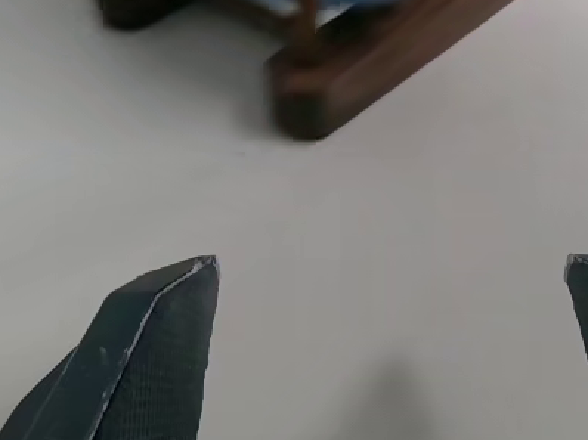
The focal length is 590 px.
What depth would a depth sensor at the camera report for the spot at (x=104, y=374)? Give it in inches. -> approximately 2.6 in
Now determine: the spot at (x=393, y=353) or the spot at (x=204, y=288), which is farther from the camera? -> the spot at (x=393, y=353)
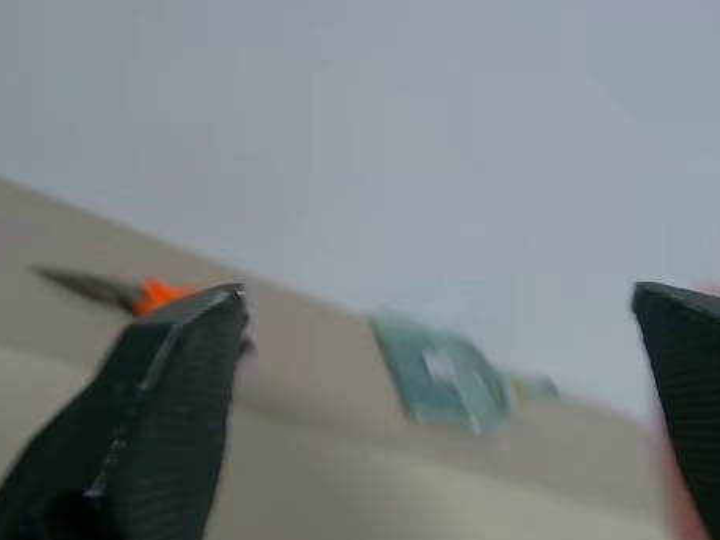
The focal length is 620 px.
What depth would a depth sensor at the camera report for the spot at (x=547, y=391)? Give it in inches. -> approximately 30.9 in
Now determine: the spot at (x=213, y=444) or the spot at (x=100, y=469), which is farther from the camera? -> the spot at (x=213, y=444)
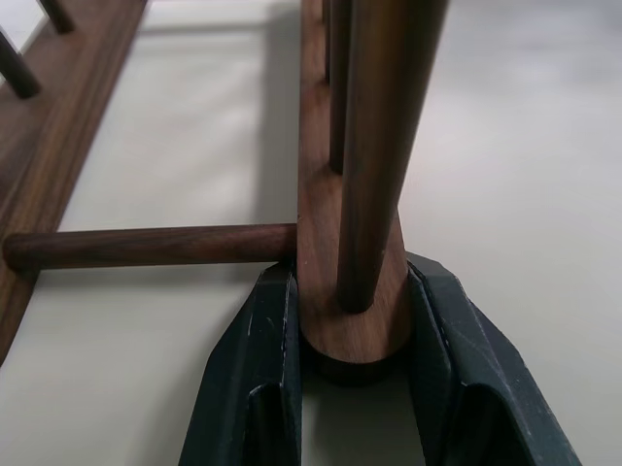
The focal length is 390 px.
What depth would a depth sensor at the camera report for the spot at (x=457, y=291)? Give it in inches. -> approximately 2.9 in
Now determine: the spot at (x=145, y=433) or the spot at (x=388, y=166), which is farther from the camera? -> the spot at (x=145, y=433)
